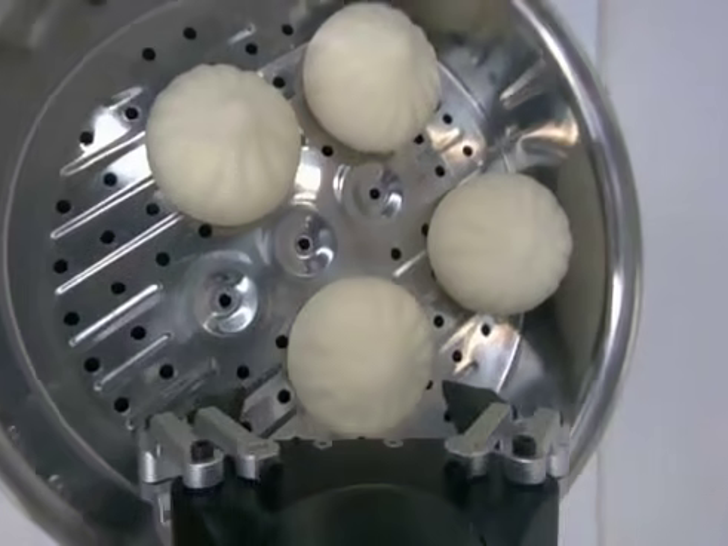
The camera is separated from the surface at [294, 285] by 25.5 centimetres.
From where the picture was taken, the surface at [670, 147] is about 52.5 centimetres away.
In camera coordinates, the surface at [662, 401] has a depth of 50.3 centimetres.
Of the surface at [134, 239] and the surface at [690, 313], the one nearer the lens is the surface at [134, 239].
The surface at [578, 229] is at a depth of 25.8 centimetres.
From where the picture was taken, the surface at [673, 261] is about 53.4 centimetres away.
